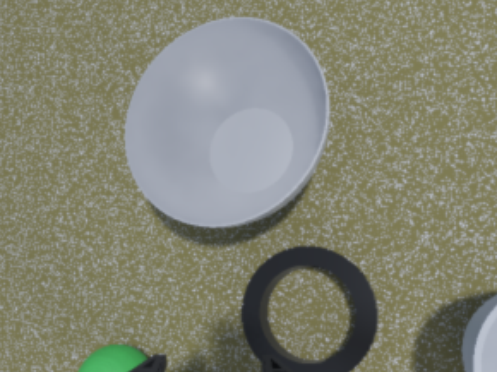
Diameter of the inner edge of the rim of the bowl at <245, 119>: 16 centimeters
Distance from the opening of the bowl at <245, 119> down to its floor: 8 centimeters
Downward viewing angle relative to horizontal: 67°
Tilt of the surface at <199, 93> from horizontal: 55°
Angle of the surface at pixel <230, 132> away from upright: 90°
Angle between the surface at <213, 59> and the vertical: 25°
